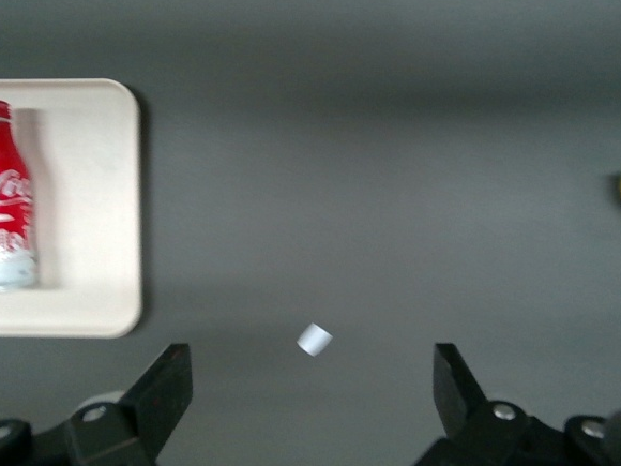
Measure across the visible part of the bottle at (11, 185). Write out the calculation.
Physical size ≈ 15.9 cm
Edge pixels: (11, 129), (11, 288)
Size in the image = 288 - 129 = 159 px
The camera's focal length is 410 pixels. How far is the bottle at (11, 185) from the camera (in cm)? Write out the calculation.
Distance = focal length · physical size / size in the image = 410 · 15.9 / 159 = 41.0 cm
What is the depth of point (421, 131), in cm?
42.9
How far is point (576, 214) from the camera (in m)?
0.43
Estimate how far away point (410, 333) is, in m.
0.43
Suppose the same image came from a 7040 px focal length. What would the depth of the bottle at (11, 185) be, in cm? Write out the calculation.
Distance = focal length · physical size / size in the image = 7040 · 15.9 / 159 = 704.0 cm
